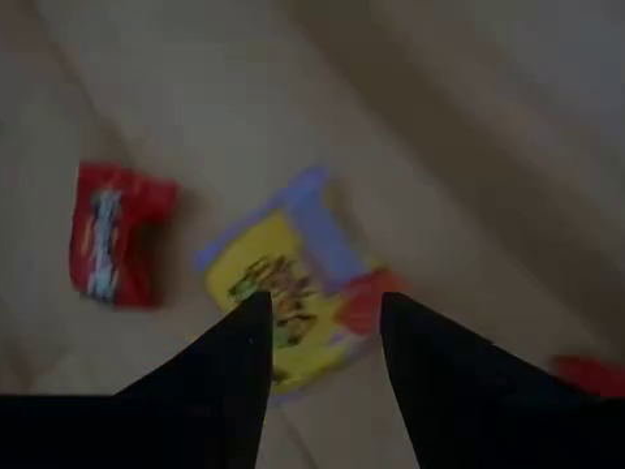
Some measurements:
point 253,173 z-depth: 0.203 meters.
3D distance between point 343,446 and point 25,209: 0.229 meters.
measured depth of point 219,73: 0.214 meters.
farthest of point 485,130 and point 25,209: Point 25,209.
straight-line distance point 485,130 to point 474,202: 0.029 meters.
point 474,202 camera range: 0.170 meters.
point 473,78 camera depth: 0.174 meters.
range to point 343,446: 0.178 meters.
